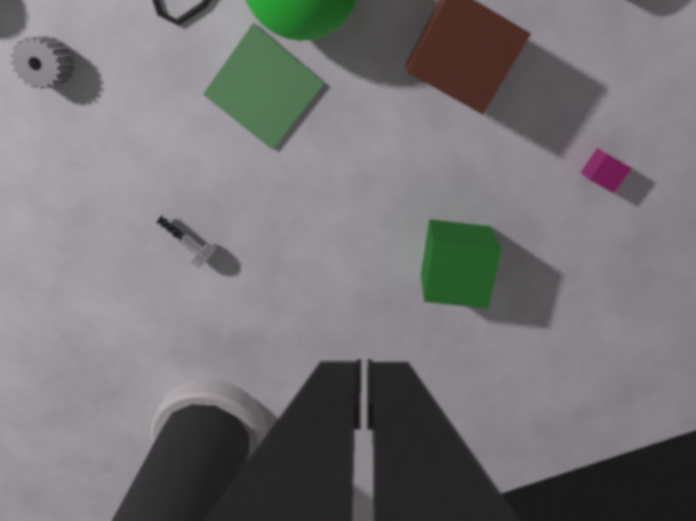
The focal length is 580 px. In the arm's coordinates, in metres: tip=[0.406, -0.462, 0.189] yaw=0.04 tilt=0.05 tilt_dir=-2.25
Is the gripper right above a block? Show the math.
Block: pixel (465, 50)
Where the gripper would land: (380, 122)
Offset right in the picture ≈ 0.047 m
Offset up in the picture ≈ 0.048 m
Picture right, in the arm's axes = (cos(yaw), sin(yaw)) = (cos(0.04), sin(0.04)) = (0.999, 0.040)
Picture up, in the arm's axes = (-sin(yaw), cos(yaw)) = (-0.040, 0.999)
Move = offset right × picture right + offset up × picture up = 0.047 × (0.999, 0.040) + 0.048 × (-0.040, 0.999) = (0.045, 0.050) m
New position = tip + move = (0.406, -0.462) + (0.045, 0.050) = (0.451, -0.412) m
Distance to move = √(0.045² + 0.050²) = 0.067 m
Lined up (within 0.02 m)? 0.067 ≥ 0.02, so no
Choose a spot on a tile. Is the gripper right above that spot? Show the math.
Tile: pixel (262, 86)
Where the gripper would land: (380, 122)
Offset right in the picture ≈ -0.076 m
Offset up in the picture ≈ 0.022 m
Picture right, in the arm's axes = (cos(yaw), sin(yaw)) = (cos(0.04), sin(0.04)) = (0.999, 0.040)
Picture up, in the arm's axes = (-sin(yaw), cos(yaw)) = (-0.040, 0.999)
Move = offset right × picture right + offset up × picture up = -0.076 × (0.999, 0.040) + 0.022 × (-0.040, 0.999) = (-0.077, 0.019) m
New position = tip + move = (0.406, -0.462) + (-0.077, 0.019) = (0.329, -0.443) m
Distance to move = √((-0.077)² + 0.019²) = 0.079 m
Lined up (within 0.02 m)? 0.079 ≥ 0.02, so no
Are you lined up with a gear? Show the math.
Gear: pixel (43, 61)
Where the gripper would land: (380, 122)
Offset right in the picture ≈ -0.208 m
Offset up in the picture ≈ 0.037 m
Picture right, in the arm's axes = (cos(yaw), sin(yaw)) = (cos(0.04), sin(0.04)) = (0.999, 0.040)
Picture up, in the arm's axes = (-sin(yaw), cos(yaw)) = (-0.040, 0.999)
Move = offset right × picture right + offset up × picture up = -0.208 × (0.999, 0.040) + 0.037 × (-0.040, 0.999) = (-0.209, 0.029) m
New position = tip + move = (0.406, -0.462) + (-0.209, 0.029) = (0.197, -0.433) m
Distance to move = √((-0.209)² + 0.029²) = 0.211 m
Lined up (within 0.02 m)? 0.211 ≥ 0.02, so no
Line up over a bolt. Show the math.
Bolt: pixel (188, 242)
Where the gripper would land: (380, 122)
Offset right in the picture ≈ -0.132 m
Offset up in the picture ≈ -0.083 m
Picture right, in the arm's axes = (cos(yaw), sin(yaw)) = (cos(0.04), sin(0.04)) = (0.999, 0.040)
Picture up, in the arm's axes = (-sin(yaw), cos(yaw)) = (-0.040, 0.999)
Move = offset right × picture right + offset up × picture up = -0.132 × (0.999, 0.040) + (-0.083) × (-0.040, 0.999) = (-0.129, -0.088) m
New position = tip + move = (0.406, -0.462) + (-0.129, -0.088) = (0.277, -0.550) m
Distance to move = √((-0.129)² + (-0.088)²) = 0.156 m
Lined up before the move (within 0.02 m)? 0.156 ≥ 0.02, so no
